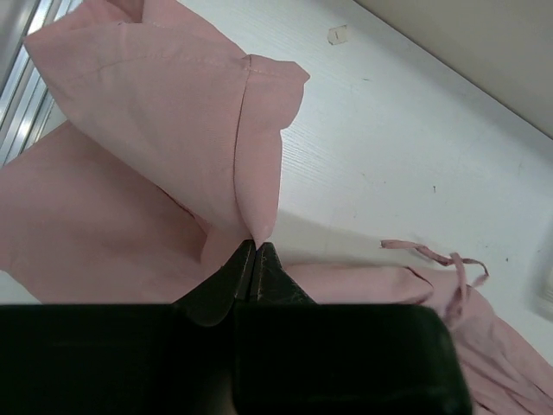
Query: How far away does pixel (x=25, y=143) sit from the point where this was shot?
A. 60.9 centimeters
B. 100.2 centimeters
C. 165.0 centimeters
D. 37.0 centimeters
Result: D
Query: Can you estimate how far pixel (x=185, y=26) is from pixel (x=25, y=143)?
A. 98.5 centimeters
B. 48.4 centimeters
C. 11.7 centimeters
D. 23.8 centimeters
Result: D
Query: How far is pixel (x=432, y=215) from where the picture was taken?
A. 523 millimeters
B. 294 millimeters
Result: A
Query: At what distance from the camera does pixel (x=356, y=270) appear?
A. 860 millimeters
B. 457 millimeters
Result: B
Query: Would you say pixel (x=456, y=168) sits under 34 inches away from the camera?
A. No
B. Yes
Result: B
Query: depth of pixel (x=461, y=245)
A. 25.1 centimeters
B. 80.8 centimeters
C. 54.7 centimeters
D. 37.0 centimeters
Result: C
